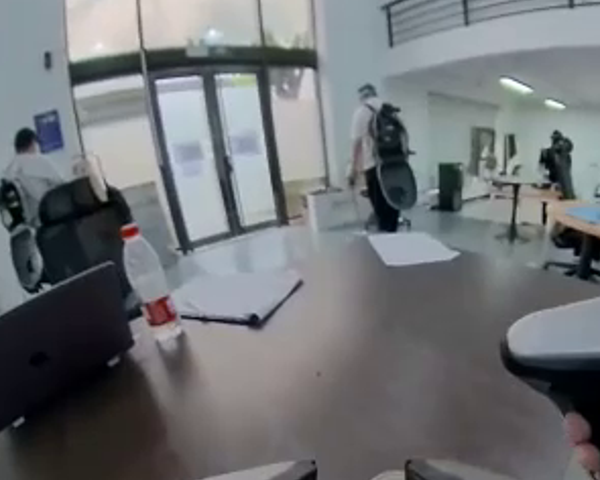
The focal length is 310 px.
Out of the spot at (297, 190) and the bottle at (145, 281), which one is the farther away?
the spot at (297, 190)
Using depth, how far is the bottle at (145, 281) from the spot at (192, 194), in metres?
3.846 metres
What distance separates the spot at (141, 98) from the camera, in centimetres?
368.2 centimetres
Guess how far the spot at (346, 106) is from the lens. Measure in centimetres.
474.3 centimetres
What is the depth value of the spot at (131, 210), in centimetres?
362.4 centimetres
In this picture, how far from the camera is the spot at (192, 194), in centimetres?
415.8 centimetres
